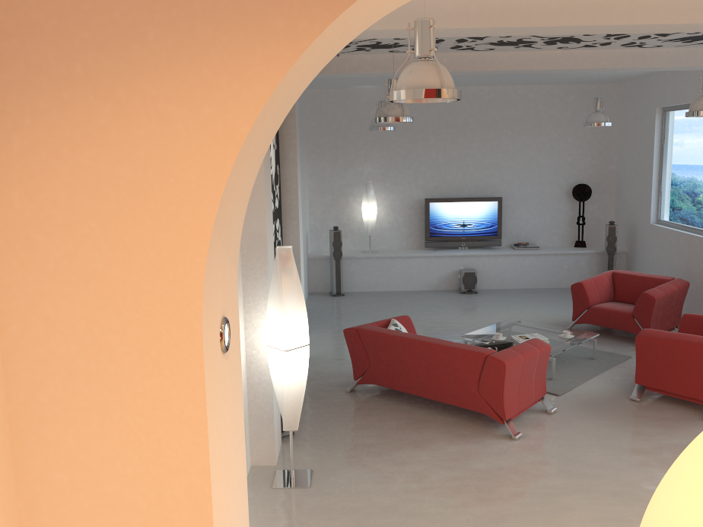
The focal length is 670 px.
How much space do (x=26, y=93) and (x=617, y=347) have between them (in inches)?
311

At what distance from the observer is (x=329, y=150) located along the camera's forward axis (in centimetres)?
1194

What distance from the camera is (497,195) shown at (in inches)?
475

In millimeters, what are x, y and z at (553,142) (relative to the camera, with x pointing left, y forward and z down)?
(-3576, 11893, -2142)

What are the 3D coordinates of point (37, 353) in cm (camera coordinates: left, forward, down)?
(78, 168, 22)

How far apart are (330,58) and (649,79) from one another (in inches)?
395

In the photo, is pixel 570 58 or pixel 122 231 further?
pixel 570 58

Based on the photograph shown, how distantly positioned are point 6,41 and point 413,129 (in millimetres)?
10654

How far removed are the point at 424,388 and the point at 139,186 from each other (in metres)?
4.98

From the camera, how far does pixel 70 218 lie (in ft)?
5.32

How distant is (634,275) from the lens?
8.96m

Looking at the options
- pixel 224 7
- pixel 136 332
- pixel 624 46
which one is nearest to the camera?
pixel 224 7

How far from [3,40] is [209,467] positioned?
1.13 metres

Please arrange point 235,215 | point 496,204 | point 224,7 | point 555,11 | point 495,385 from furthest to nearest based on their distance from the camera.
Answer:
point 496,204 > point 495,385 > point 555,11 > point 235,215 > point 224,7

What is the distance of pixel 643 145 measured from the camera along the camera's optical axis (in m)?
10.8

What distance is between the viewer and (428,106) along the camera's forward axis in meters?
11.8

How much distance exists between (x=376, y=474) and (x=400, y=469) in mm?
197

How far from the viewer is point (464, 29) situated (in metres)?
4.84

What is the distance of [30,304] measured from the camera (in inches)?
65.3

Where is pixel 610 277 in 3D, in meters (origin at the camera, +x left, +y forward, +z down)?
(-3.53, 9.16, 0.19)

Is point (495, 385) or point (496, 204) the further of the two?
point (496, 204)

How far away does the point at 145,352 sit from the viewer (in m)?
1.68

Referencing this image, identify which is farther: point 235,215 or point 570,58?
point 570,58
